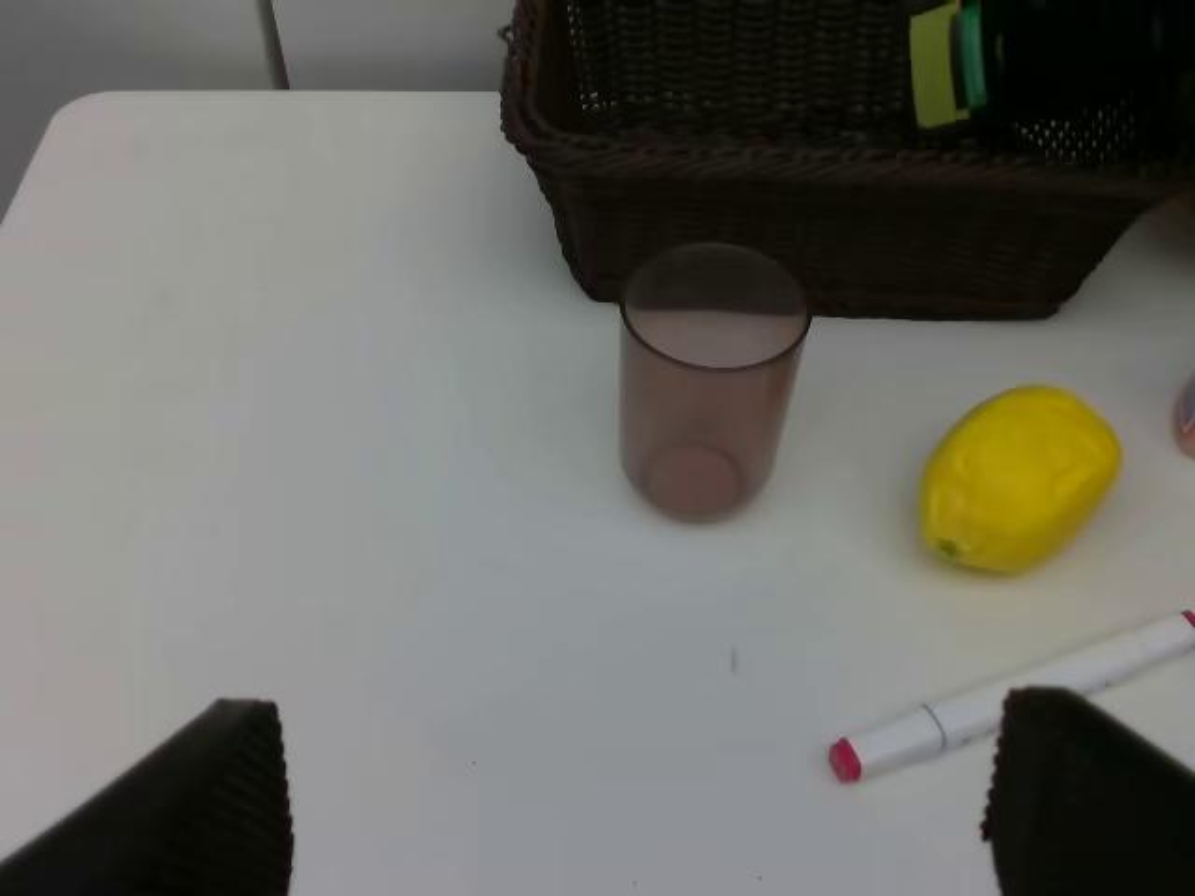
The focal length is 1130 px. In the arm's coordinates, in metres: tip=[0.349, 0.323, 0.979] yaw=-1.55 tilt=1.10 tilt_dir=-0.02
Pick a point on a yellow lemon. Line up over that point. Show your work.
Yellow lemon: at (1014, 480)
Spot straight below the gripper: below the image
Gap right in the image ≈ 0.158 m
Gap up in the image ≈ 0.197 m
Image right, in the arm's axes = (cos(yaw), sin(yaw)) = (cos(-1.55), sin(-1.55)) = (0.021, -1.000)
Image up, in the arm's axes = (-sin(yaw), cos(yaw)) = (1.000, 0.021)
Move = gap right × image right + gap up × image up = 0.158 × (0.021, -1.000) + 0.197 × (1.000, 0.021) = (0.200, -0.154) m
Goal = tip + move = (0.349, 0.323) + (0.200, -0.154) = (0.549, 0.169) m
Length of the move = √(0.200² + (-0.154)²) = 0.252 m
Lined up already (within 0.02 m)? 0.252 ≥ 0.02, so no
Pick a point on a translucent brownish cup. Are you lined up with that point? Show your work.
Translucent brownish cup: at (716, 316)
Spot straight below the gripper: below the image
Gap right in the image ≈ 0.049 m
Gap up in the image ≈ 0.236 m
Image right, in the arm's axes = (cos(yaw), sin(yaw)) = (cos(-1.55), sin(-1.55)) = (0.021, -1.000)
Image up, in the arm's axes = (-sin(yaw), cos(yaw)) = (1.000, 0.021)
Move = gap right × image right + gap up × image up = 0.049 × (0.021, -1.000) + 0.236 × (1.000, 0.021) = (0.237, -0.044) m
Goal = tip + move = (0.349, 0.323) + (0.237, -0.044) = (0.586, 0.279) m
Length of the move = √(0.237² + (-0.044)²) = 0.241 m
Lined up (within 0.02 m)? 0.241 ≥ 0.02, so no
